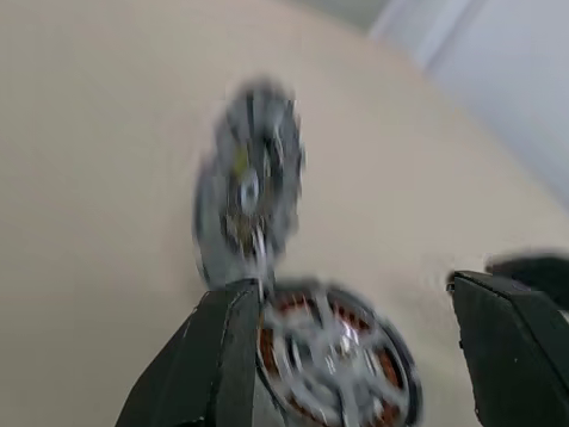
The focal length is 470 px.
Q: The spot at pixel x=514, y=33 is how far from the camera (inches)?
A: 35.7
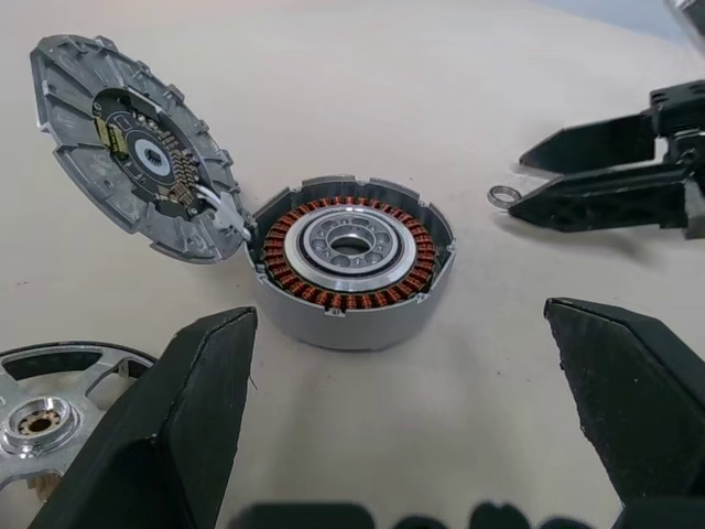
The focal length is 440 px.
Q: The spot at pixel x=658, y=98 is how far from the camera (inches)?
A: 8.3
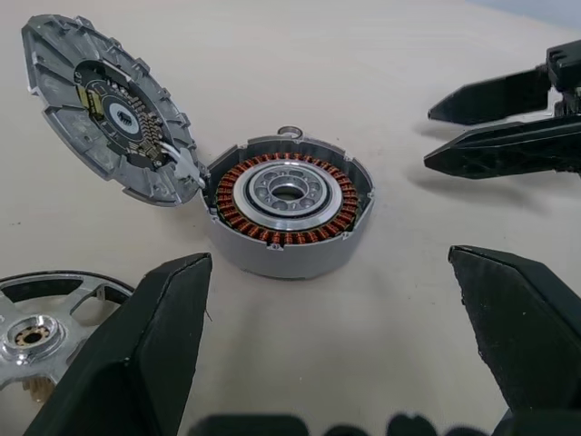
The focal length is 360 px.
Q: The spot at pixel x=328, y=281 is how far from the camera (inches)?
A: 6.8
